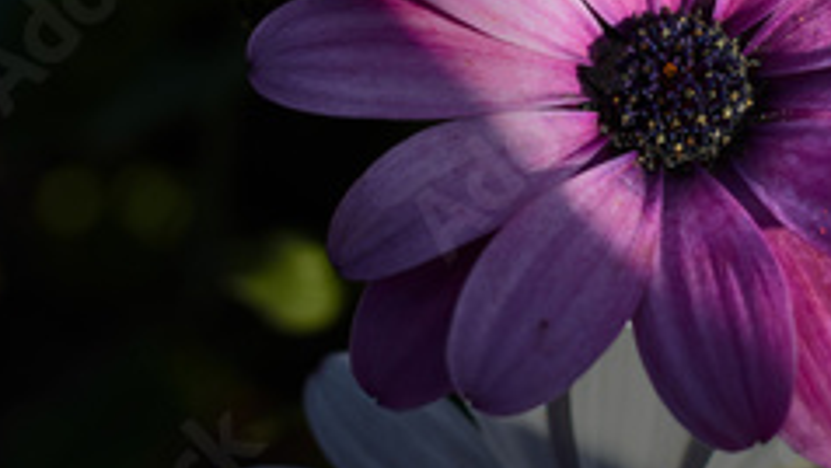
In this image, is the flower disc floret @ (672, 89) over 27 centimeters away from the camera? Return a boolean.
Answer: False
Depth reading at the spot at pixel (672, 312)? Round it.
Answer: Around 18 centimeters
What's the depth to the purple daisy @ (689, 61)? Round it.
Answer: Around 19 centimeters
